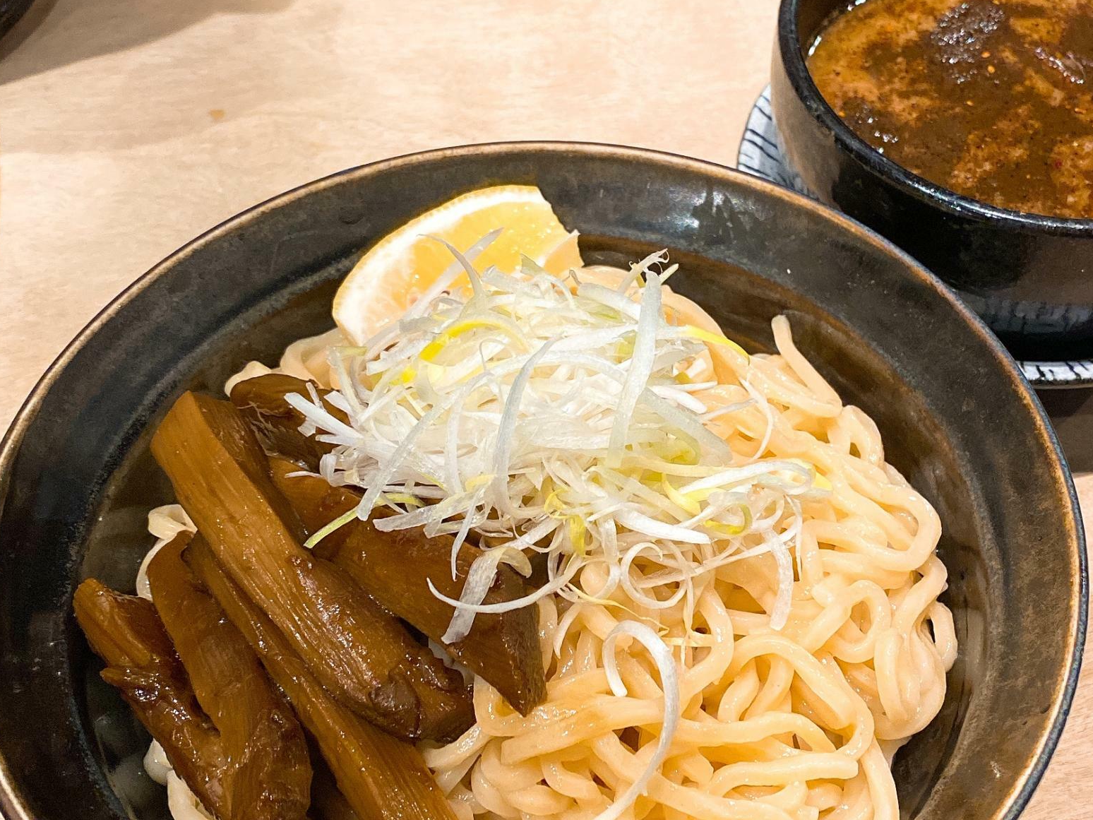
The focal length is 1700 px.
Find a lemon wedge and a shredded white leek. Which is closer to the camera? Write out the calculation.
Lemon wedge: at (431, 256), depth ≈ 35.6 cm
Shredded white leek: at (556, 438), depth ≈ 32.1 cm
Compare the depths: 32.1 < 35.6
Answer: shredded white leek
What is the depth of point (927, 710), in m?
0.330
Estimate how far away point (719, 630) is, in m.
0.326
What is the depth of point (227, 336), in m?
0.353
